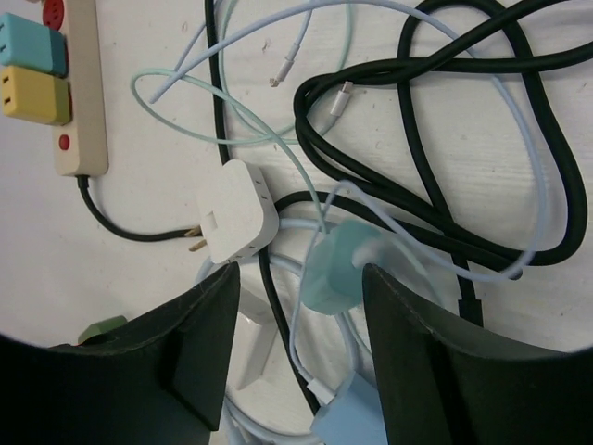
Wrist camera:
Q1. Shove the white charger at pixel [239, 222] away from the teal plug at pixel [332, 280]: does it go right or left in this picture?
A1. Left

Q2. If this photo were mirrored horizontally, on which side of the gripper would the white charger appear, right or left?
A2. Right

